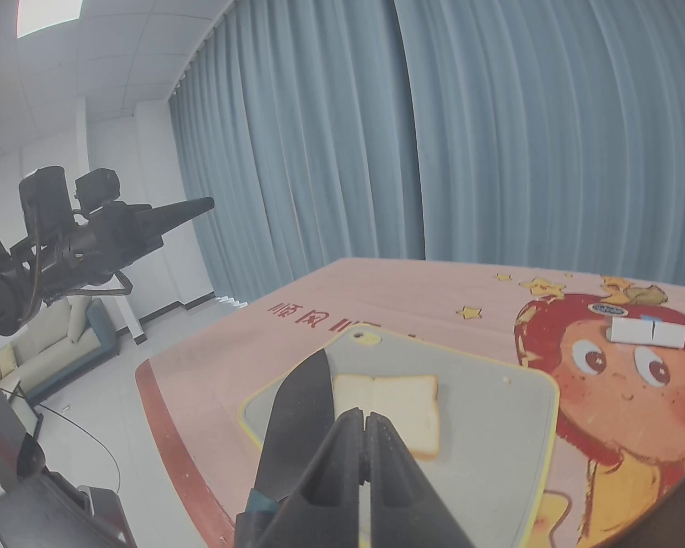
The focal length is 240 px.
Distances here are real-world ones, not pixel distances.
Q1. how far point x=376, y=349 from point x=320, y=247
A1. 135.4 cm

Q2. the bread at x=386, y=408 or point x=320, y=247 nearer to camera
A2. the bread at x=386, y=408

Q3. Need the closer of point x=252, y=146 and point x=412, y=355 to the camera.
A3. point x=412, y=355

Q4. Does point x=350, y=249 lie beyond 200 cm of the camera?
A4. nope

Q5. Compare point x=557, y=431 with point x=376, y=349: which one is closer to the camera?
A5. point x=557, y=431

